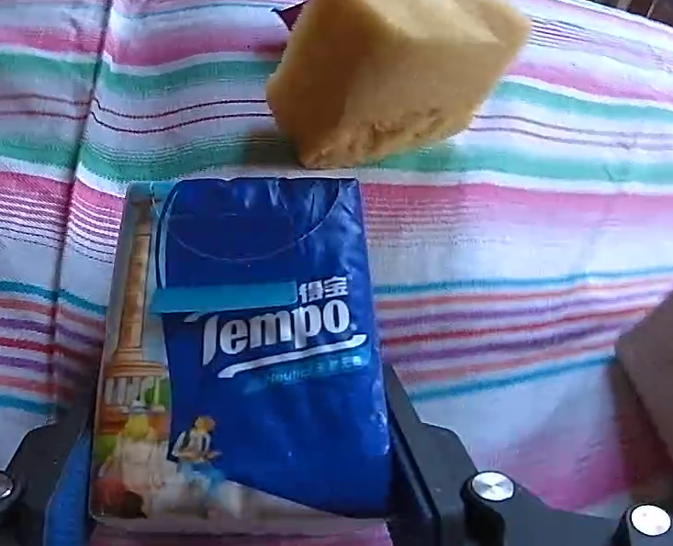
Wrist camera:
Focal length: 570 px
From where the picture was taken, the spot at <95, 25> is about 20 cm away.
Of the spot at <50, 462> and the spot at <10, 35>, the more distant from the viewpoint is the spot at <10, 35>.
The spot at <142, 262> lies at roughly 11 cm from the camera.
